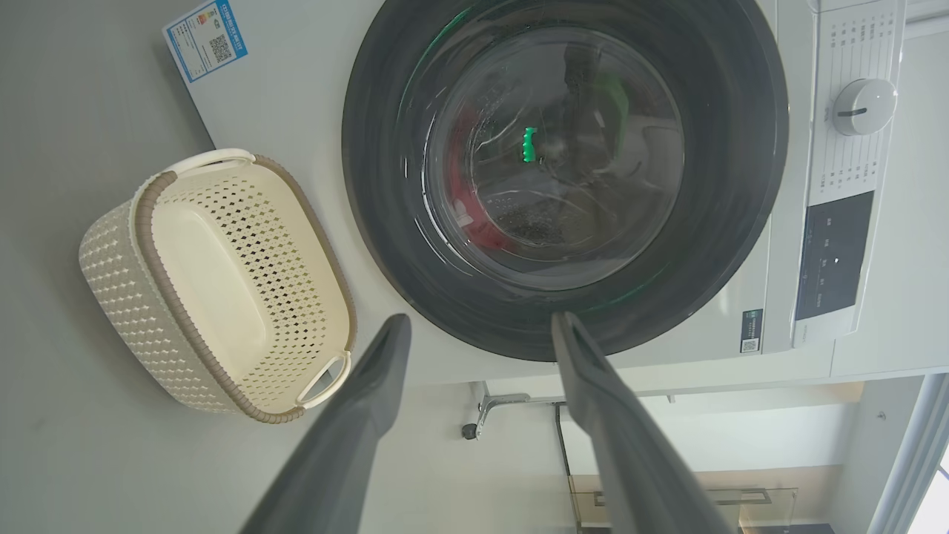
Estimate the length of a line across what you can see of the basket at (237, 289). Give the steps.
Actual size ≈ 24.7 cm
Edges: (133, 351), (324, 238)
Size in pixels = sqrt((324 - 133)^2 + (351 - 238)^2) = 222 px
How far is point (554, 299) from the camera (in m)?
0.49
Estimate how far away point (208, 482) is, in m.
0.46
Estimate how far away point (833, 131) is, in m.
0.33
